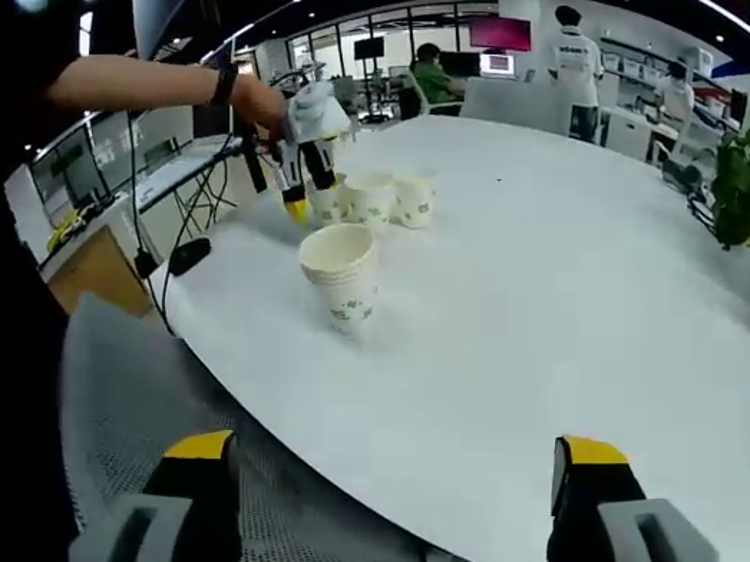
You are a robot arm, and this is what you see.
**Question:** Width across the cup @ (337, 255), please. In inches, please. A rough figure will do.
**Answer:** Roughly 2 inches.

**Question:** Distance of the cup @ (337, 255) from the lens in inches? A rough figure will do.
**Answer:** It's about 12 inches away.

**Question:** How big is the cup @ (337, 255) along its longest side in inches? A rough figure will do.
**Answer:** It comes to about 4 inches.

